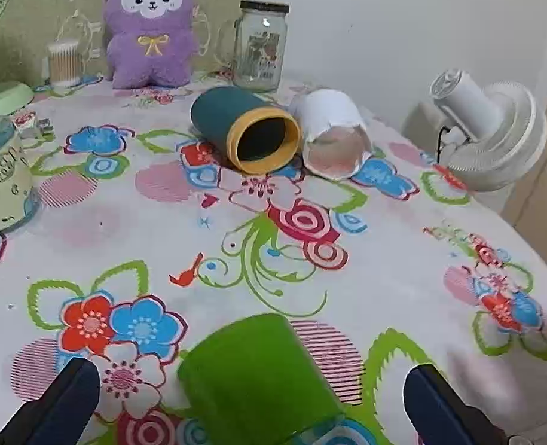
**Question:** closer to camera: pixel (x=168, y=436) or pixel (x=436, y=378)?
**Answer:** Pixel (x=436, y=378)

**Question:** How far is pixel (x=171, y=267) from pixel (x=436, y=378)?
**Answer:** Around 0.162 m

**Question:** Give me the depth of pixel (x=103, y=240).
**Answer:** Around 0.222 m

